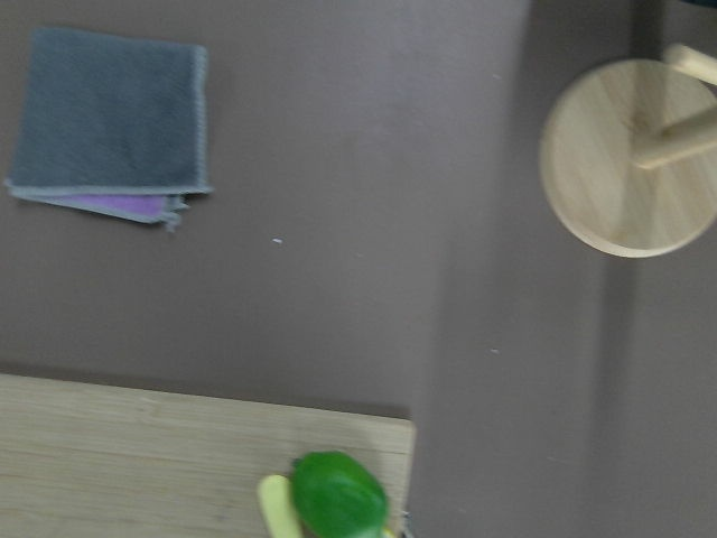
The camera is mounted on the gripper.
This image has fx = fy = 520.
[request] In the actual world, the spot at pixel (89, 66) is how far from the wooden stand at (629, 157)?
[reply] 39.4cm
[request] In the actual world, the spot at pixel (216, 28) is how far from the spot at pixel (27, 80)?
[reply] 13.7cm
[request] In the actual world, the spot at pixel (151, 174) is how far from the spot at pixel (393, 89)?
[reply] 18.5cm
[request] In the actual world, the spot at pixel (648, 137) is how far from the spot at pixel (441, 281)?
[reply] 18.2cm
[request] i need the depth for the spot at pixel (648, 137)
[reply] 37.4cm
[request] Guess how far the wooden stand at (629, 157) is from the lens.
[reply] 38.0cm
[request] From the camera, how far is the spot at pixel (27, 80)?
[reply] 36.3cm
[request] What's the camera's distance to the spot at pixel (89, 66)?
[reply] 36.5cm
